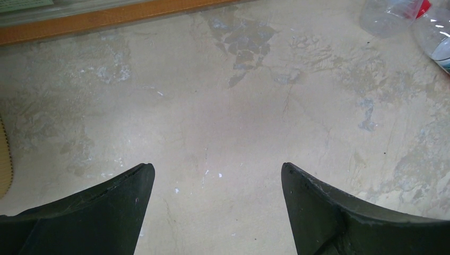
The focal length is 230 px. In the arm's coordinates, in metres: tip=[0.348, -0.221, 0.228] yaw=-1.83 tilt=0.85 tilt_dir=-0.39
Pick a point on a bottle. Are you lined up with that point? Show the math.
Bottle: at (388, 15)
Going straight down, the gripper lands at: (203, 145)
Offset right in the image ~ 0.306 m
Offset up in the image ~ 0.218 m
Image right, in the arm's axes = (cos(yaw), sin(yaw)) = (cos(-1.83), sin(-1.83)) = (-0.256, -0.967)
Image up, in the arm's axes = (-sin(yaw), cos(yaw)) = (0.967, -0.256)
Move = offset right * image right + offset up * image up = 0.306 * (-0.256, -0.967) + 0.218 * (0.967, -0.256) = (0.132, -0.352) m
Target = tip + move = (0.348, -0.221) + (0.132, -0.352) = (0.480, -0.573) m
Length of the move = sqrt(0.132**2 + (-0.352)**2) = 0.376 m
Lined up (within 0.02 m)? 0.376 >= 0.02, so no
